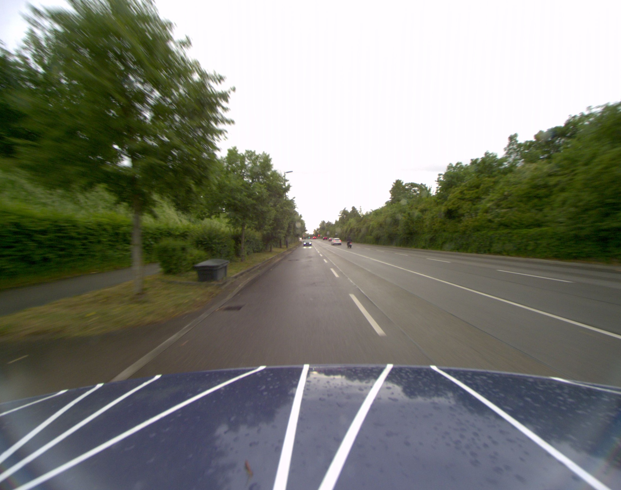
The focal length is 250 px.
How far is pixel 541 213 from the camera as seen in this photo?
539 inches

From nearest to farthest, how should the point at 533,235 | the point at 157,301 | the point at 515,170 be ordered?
the point at 157,301 → the point at 533,235 → the point at 515,170

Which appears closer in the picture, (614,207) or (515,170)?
(614,207)

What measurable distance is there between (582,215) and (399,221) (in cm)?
2418

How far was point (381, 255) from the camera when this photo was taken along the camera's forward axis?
21258 mm

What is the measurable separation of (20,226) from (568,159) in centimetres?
2106

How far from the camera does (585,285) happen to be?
748cm

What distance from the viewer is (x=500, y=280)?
28.7 ft

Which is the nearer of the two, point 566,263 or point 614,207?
point 614,207

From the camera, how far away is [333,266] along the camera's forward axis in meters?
14.6

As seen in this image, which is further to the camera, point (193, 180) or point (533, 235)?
point (533, 235)

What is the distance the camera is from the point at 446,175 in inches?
966

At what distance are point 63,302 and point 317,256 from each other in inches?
701

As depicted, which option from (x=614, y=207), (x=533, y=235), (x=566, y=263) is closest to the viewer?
(x=614, y=207)

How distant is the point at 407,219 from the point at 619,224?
19.0m

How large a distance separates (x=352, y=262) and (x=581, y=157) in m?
12.8

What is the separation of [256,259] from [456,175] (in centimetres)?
2099

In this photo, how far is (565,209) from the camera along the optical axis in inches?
480

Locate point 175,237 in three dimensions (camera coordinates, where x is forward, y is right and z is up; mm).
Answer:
(14007, -7755, 432)

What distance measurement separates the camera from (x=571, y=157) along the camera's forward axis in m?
12.1

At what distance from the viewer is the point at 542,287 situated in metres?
7.61

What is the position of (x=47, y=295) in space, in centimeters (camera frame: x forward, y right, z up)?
(591, -639, -122)

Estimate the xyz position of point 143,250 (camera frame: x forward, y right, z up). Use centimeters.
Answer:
(1150, -786, -27)
